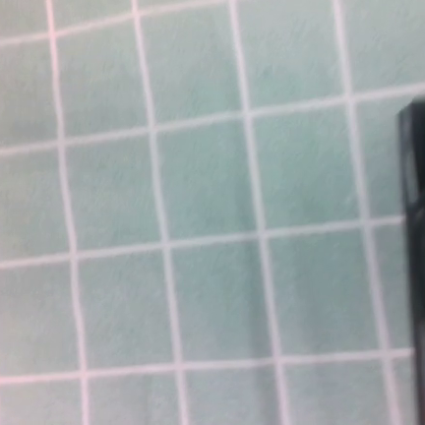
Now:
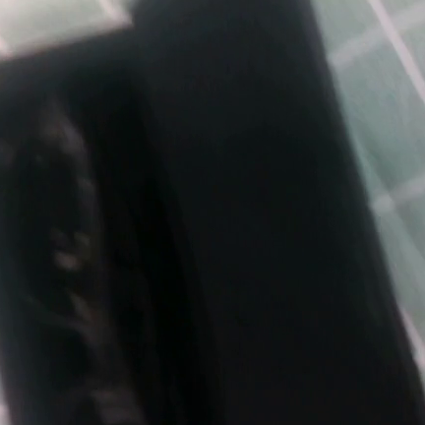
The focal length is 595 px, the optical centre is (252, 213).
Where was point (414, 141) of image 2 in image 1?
out of view
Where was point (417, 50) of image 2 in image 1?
out of view
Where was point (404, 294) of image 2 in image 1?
out of view
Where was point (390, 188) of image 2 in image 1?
out of view
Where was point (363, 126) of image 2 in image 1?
out of view
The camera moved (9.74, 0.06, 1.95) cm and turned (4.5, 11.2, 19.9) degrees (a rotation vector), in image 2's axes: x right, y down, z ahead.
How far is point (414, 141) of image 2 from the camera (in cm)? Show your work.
Same point in image 1: out of view, so can't triangulate
Depth ≈ 19.9 cm
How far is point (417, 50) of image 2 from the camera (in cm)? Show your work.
Same point in image 1: out of view, so can't triangulate
Depth ≈ 20.1 cm
